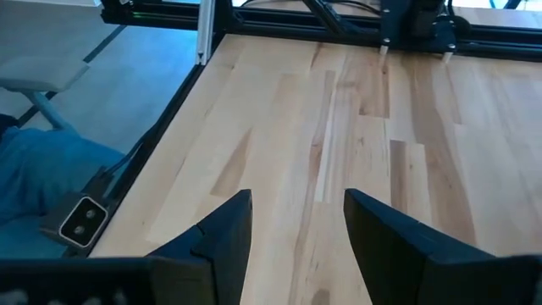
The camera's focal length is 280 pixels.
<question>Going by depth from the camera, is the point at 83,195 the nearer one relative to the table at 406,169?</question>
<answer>Yes</answer>
